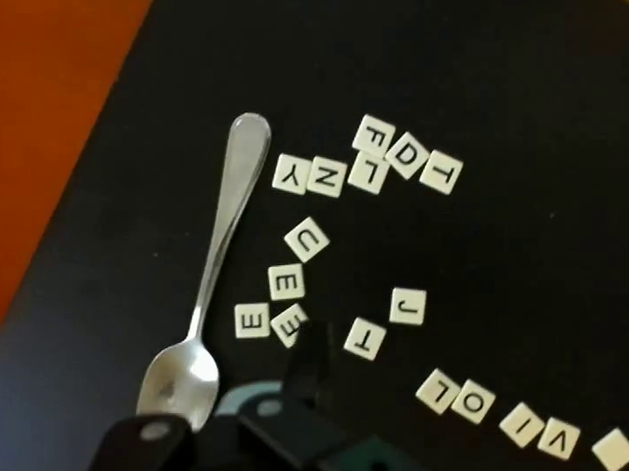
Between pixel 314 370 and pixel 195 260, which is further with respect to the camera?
pixel 195 260

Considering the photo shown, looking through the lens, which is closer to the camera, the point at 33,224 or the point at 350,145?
the point at 350,145

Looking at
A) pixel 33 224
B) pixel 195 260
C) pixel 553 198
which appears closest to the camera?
pixel 553 198

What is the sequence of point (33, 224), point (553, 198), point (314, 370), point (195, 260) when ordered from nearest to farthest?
point (314, 370), point (553, 198), point (195, 260), point (33, 224)

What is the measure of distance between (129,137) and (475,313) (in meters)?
0.22

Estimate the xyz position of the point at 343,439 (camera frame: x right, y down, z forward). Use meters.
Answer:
(0.004, 0.032, 0.099)

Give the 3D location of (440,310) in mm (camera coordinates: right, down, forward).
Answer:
(73, 43, 363)

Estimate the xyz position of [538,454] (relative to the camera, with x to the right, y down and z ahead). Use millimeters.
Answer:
(130, 128, 359)

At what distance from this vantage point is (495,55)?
35.6 cm

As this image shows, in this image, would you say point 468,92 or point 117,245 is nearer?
point 468,92

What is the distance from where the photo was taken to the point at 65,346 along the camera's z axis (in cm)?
38.8

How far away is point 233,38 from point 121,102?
0.239 ft

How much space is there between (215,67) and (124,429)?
0.963ft

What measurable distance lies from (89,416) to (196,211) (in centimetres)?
13.5

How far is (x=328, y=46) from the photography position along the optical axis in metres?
0.37

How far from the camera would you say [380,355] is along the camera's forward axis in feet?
1.21

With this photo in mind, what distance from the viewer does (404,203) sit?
36.4 cm

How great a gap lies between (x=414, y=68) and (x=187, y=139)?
134 mm

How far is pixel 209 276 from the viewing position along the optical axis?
14.70 inches

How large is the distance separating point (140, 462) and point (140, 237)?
0.29 metres

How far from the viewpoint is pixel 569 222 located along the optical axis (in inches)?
13.94

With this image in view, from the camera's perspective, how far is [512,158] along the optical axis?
0.36 m

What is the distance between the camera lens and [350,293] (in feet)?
1.21
